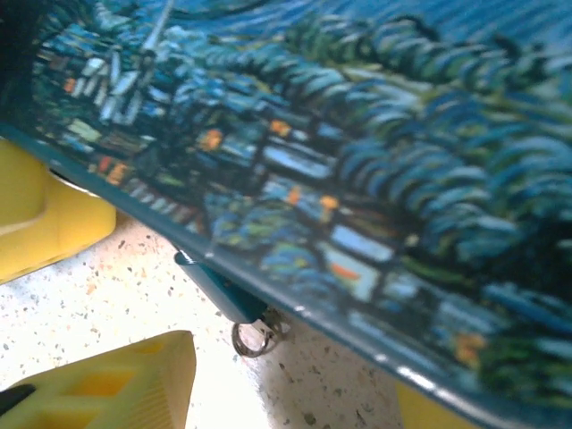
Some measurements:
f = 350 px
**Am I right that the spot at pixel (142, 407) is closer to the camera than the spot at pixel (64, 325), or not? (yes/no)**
yes

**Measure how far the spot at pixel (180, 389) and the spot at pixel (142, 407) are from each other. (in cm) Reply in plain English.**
Straight-line distance, the spot at pixel (180, 389) to the spot at pixel (142, 407): 2.1 cm.

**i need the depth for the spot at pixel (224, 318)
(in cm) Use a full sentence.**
The estimated depth of the spot at pixel (224, 318) from the camera is 12.5 cm.

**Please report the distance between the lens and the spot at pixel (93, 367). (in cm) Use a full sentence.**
The spot at pixel (93, 367) lies at roughly 7.1 cm from the camera.

